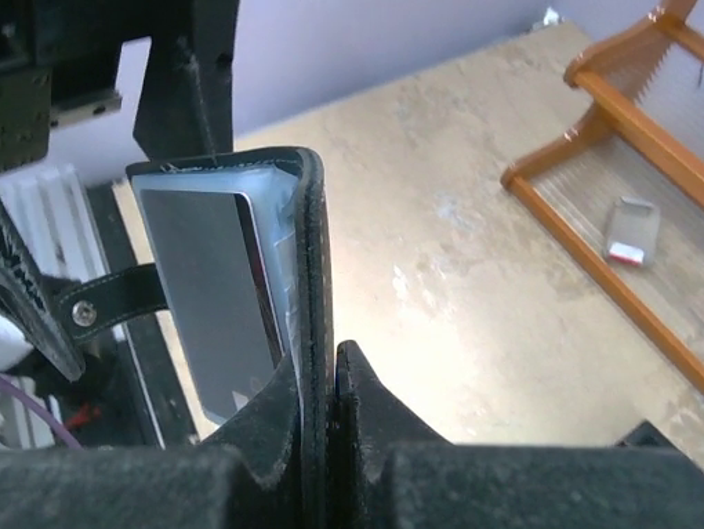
Seen from the camera, the flat grey panel at pixel x=207, y=299 lies at a depth of 173 mm.
The distance between the lens and the spot at x=167, y=202 is 166 mm.
distance from the spot at x=677, y=321 to the flat grey panel at pixel x=207, y=299 is roughly 564 mm
Seen from the camera, the spot at x=447, y=116 lies at a depth of 737 mm.
From the lens, the spot at x=677, y=321 is about 578 mm away.
From the lens, the spot at x=42, y=362 is about 425 mm away.
The range from the camera to the spot at x=688, y=423 is 524 mm.
The spot at x=365, y=39 is at a depth of 742 mm.
